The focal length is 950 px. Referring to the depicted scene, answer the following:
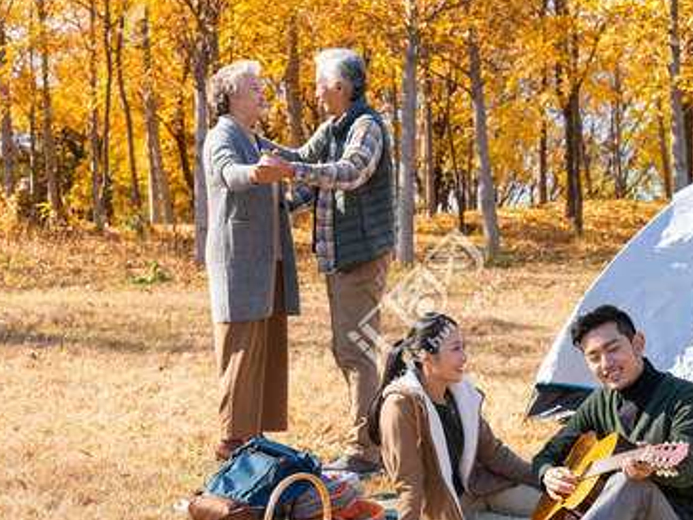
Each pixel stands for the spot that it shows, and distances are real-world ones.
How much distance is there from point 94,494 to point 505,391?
3.23 meters

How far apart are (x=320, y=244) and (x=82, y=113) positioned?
58.8ft

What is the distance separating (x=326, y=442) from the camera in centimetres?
568

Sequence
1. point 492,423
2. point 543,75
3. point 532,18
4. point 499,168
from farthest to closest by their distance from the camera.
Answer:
point 499,168 > point 543,75 > point 532,18 > point 492,423

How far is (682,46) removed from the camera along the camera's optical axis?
574 inches

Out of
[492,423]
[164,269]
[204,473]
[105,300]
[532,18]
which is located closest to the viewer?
[204,473]

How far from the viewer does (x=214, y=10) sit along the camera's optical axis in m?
13.6

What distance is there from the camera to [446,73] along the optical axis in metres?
21.0

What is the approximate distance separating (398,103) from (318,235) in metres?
18.5

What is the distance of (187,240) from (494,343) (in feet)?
30.1

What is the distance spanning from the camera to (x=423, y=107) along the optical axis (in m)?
20.5

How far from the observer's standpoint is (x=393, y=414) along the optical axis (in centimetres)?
354

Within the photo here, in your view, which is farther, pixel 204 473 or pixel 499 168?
pixel 499 168

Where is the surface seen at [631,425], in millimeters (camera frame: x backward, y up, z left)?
(-3389, -604, -1038)

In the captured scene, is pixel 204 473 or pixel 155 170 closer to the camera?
pixel 204 473

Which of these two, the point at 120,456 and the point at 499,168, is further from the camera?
the point at 499,168

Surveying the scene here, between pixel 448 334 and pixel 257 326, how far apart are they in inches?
59.7

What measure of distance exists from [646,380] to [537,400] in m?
2.77

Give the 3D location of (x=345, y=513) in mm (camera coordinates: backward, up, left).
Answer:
(-4044, -1082, 5)

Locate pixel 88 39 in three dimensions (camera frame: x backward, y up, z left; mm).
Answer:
(-18554, 4121, 4803)

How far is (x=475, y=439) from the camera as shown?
3.71 meters

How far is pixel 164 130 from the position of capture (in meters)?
26.9

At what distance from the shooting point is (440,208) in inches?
1262
